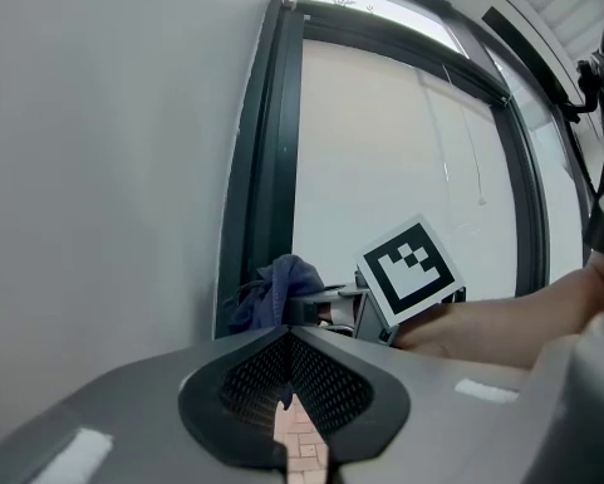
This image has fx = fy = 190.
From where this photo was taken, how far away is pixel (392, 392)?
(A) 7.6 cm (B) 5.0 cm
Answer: B
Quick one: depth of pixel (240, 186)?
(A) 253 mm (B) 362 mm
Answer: A
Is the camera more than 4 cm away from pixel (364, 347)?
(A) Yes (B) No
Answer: A
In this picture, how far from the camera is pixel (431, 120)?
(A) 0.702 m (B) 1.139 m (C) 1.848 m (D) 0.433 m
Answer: D
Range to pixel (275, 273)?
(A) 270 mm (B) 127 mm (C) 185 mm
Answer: C
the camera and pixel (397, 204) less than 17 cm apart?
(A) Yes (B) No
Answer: B
